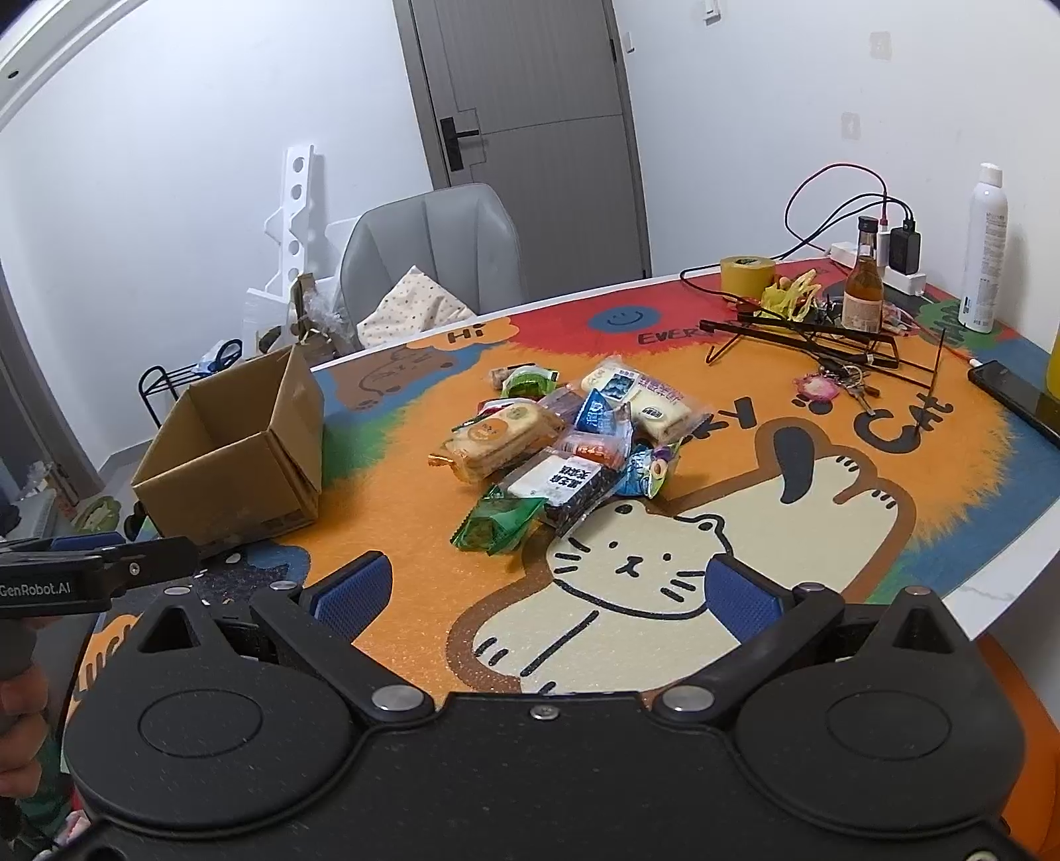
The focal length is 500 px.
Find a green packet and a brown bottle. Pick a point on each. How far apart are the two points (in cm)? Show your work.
Green packet: at (497, 524), depth ≈ 32.4 cm
Brown bottle: at (865, 292), depth ≈ 47.1 cm
Gap in the image plane ≈ 46.3 cm
Depth gap = 47.1 − 32.4 = 14.7 cm
Total distance = √(gap in the image plane² + depth gap²) = √(46.3² + 14.7²) = 48.6 cm
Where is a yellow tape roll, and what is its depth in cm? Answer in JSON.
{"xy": [747, 272], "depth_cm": 60.2}
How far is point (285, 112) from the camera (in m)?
1.531
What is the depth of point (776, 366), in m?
0.482
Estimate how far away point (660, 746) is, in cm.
4.8
